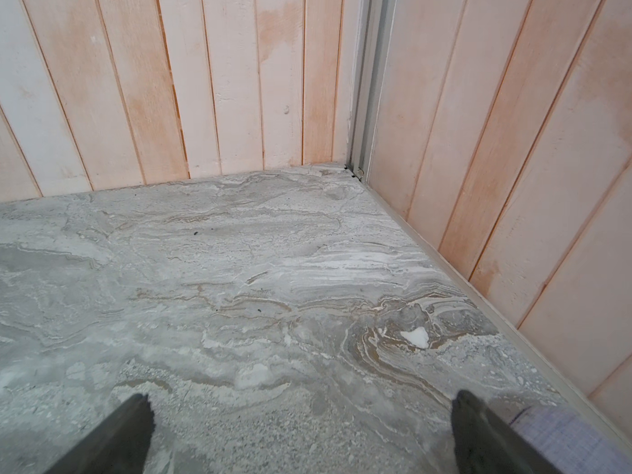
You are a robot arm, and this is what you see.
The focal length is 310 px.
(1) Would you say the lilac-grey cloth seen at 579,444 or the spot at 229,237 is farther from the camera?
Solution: The spot at 229,237.
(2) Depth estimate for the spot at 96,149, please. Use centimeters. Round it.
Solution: 40 centimeters.
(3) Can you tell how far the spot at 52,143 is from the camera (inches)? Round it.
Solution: 15 inches.
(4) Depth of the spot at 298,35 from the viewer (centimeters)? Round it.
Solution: 43 centimeters.
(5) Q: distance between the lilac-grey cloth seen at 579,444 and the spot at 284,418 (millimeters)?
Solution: 156 millimeters.
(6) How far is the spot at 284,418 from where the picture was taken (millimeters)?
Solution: 193 millimeters.
